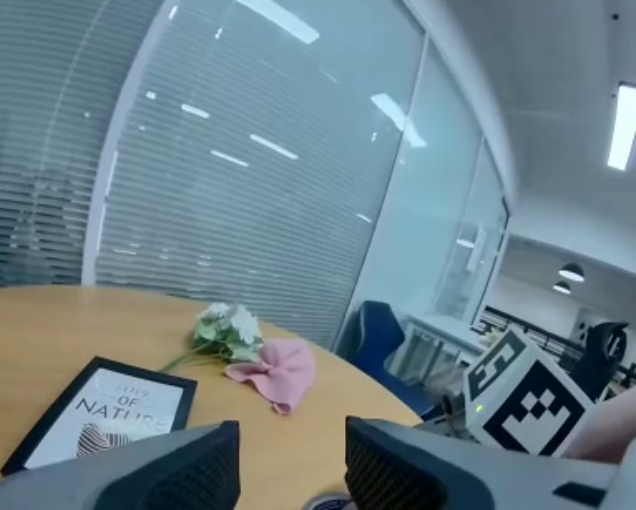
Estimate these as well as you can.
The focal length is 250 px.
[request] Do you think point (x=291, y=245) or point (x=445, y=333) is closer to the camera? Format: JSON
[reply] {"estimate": "point (x=291, y=245)"}
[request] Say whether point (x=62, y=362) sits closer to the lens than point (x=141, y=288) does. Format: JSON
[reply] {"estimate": true}
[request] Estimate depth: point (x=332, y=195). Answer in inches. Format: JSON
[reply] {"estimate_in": 39.6}
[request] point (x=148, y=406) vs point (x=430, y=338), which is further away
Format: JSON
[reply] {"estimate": "point (x=430, y=338)"}
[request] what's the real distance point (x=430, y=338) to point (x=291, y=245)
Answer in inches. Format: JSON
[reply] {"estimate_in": 46.6}
